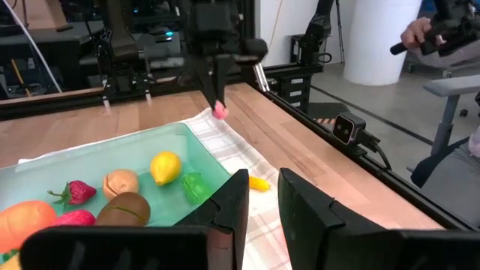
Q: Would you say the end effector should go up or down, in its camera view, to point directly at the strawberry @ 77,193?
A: down
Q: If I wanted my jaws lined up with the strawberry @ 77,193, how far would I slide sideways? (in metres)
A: left: 0.225 metres
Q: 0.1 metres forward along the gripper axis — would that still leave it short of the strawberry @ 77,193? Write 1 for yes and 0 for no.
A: 1
